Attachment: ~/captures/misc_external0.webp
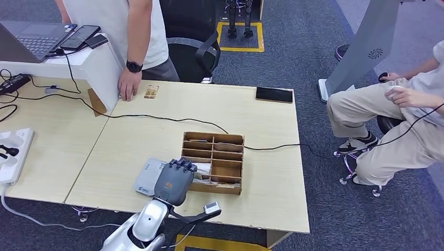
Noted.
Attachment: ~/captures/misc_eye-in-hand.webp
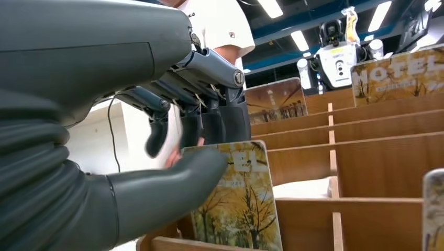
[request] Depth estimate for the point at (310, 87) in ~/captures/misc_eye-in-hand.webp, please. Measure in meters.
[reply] 1.82
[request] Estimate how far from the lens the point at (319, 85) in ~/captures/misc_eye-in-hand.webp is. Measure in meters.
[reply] 1.81
